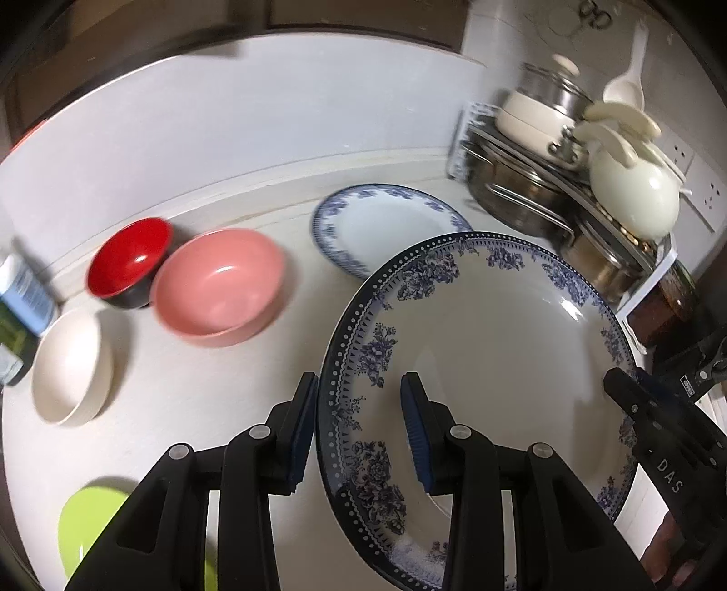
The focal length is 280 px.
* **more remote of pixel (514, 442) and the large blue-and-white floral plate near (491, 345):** The large blue-and-white floral plate near (491, 345)
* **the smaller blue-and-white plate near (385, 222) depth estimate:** 0.366 m
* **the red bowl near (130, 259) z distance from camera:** 0.250 m
